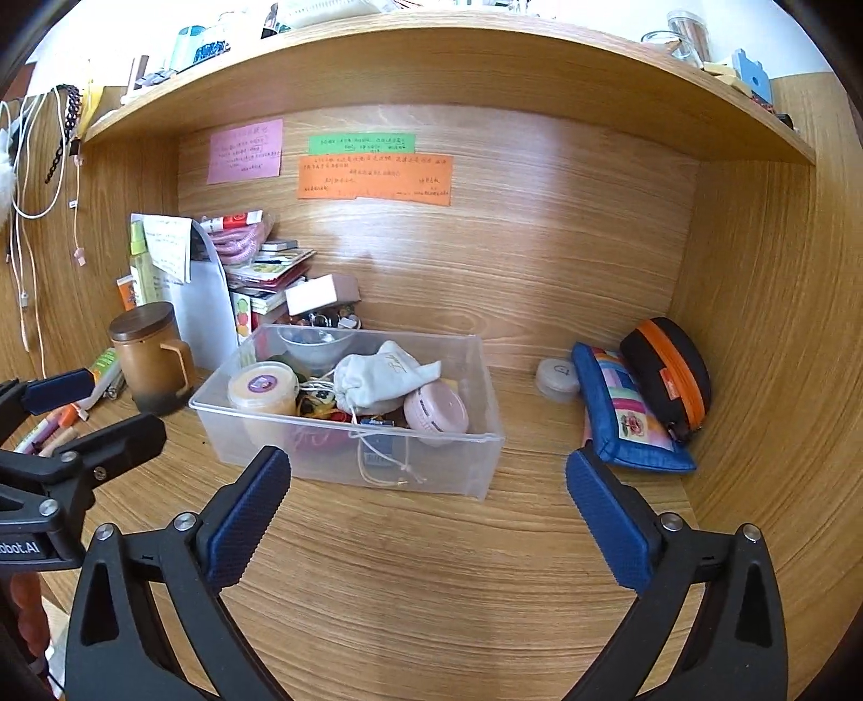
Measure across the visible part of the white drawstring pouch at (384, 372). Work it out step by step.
Actual span: about 5.3 cm
Edges: (377, 352), (397, 407)
Span in the image = sqrt((397 - 377)^2 + (407 - 352)^2) = 59 px
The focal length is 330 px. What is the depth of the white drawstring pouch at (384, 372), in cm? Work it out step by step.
Distance = focal length * actual span / span in the image = 330 * 5.3 / 59 = 29.6 cm
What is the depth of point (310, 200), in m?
0.394
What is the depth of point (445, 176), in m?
0.354
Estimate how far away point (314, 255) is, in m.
0.431
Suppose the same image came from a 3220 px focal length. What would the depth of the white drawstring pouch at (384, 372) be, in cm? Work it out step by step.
Distance = focal length * actual span / span in the image = 3220 * 5.3 / 59 = 289.3 cm
